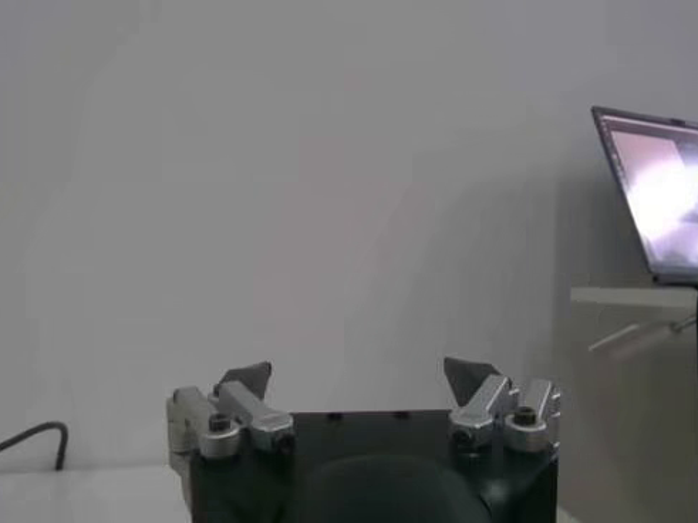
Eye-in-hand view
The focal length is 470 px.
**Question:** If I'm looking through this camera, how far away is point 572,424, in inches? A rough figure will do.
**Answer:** 27 in.

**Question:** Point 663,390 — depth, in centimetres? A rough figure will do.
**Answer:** 72 cm.

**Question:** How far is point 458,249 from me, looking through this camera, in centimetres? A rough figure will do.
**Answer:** 65 cm.

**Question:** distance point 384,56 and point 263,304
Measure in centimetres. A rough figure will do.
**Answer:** 37 cm.

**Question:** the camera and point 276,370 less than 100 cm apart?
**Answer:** Yes.

